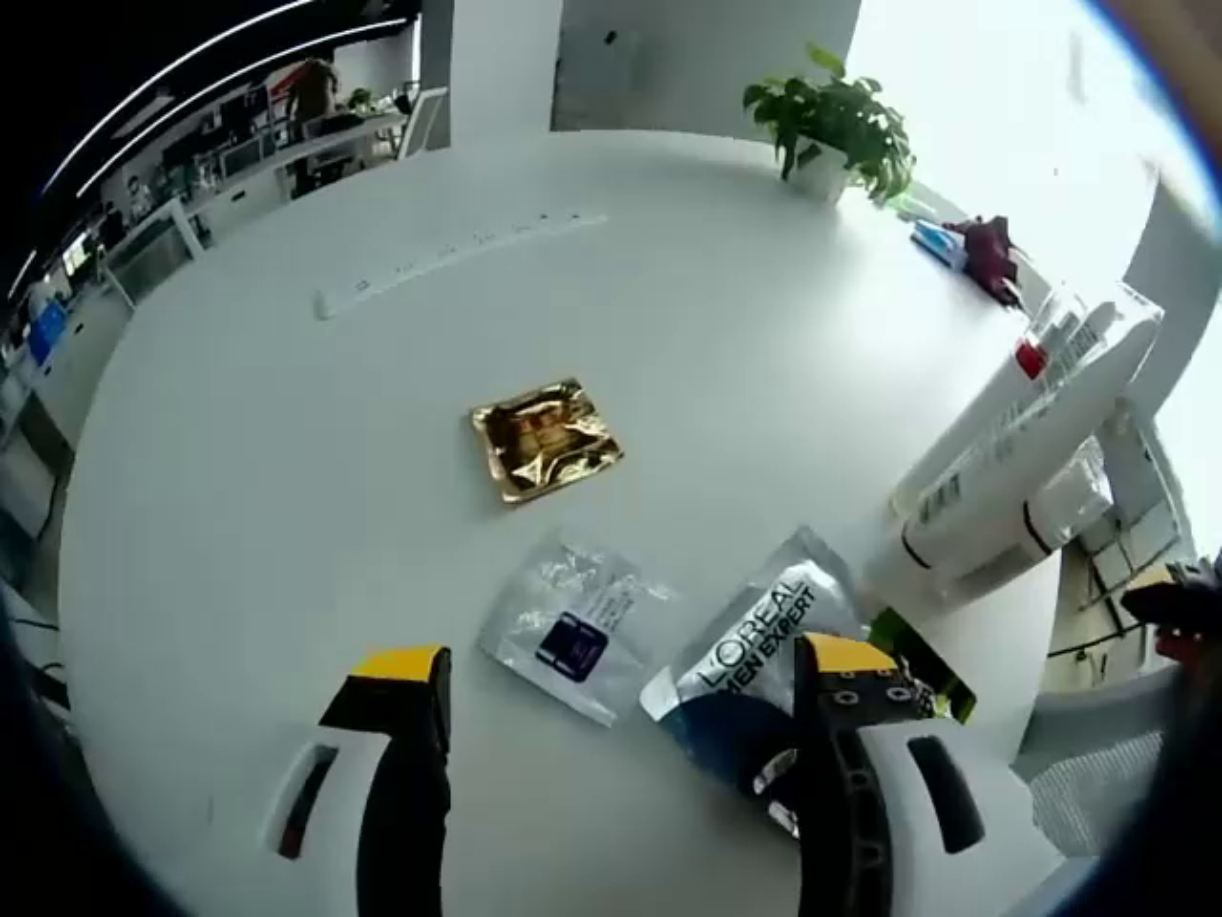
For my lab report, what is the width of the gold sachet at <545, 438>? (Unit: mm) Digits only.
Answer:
64
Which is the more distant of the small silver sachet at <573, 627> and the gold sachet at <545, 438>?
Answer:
gold sachet
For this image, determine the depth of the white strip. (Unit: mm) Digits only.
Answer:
325
